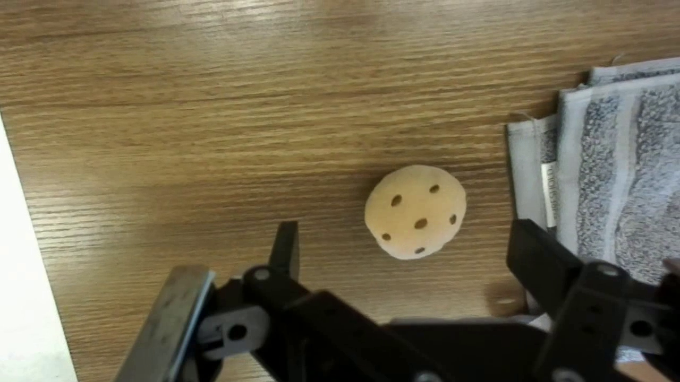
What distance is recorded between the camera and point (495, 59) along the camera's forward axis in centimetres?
20.8

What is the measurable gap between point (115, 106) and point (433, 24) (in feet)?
0.579

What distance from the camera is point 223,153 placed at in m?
0.220

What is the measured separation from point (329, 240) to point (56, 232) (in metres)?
0.162

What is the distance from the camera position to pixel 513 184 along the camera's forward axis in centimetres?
22.7

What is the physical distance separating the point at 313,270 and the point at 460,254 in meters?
0.091

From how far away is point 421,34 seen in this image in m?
0.205

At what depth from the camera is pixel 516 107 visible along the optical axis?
215 millimetres

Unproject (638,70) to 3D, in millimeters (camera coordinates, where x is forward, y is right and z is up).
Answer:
(207, 158, 64)

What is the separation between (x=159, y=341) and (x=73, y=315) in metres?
0.211

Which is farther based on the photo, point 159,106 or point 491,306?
point 491,306

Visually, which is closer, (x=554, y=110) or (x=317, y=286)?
(x=554, y=110)

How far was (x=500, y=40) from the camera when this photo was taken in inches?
8.11

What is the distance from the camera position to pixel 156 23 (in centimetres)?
20.3

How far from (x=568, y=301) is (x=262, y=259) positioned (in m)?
0.177

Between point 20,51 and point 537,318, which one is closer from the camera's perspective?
point 20,51

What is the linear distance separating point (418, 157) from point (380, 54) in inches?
2.36

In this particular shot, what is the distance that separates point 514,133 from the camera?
0.216 meters

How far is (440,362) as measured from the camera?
8.1 cm

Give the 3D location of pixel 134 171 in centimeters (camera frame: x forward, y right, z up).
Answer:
(22.2, -11.7, 1.2)

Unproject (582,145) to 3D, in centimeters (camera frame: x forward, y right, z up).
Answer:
(20.9, 13.0, 2.5)
